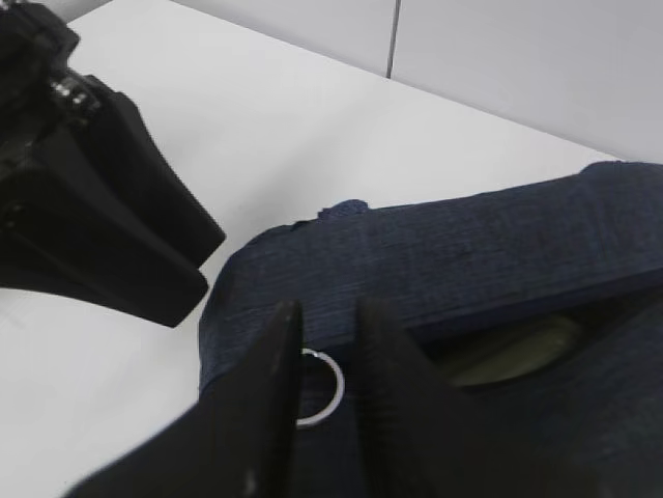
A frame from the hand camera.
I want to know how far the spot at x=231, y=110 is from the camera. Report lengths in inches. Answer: 22.0
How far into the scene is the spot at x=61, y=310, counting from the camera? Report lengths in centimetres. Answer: 38.9
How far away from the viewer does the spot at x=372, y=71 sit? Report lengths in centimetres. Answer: 60.4
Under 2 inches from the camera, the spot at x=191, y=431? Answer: no
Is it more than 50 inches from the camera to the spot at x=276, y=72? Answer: no
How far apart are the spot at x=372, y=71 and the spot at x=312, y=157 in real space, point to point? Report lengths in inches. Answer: 6.5
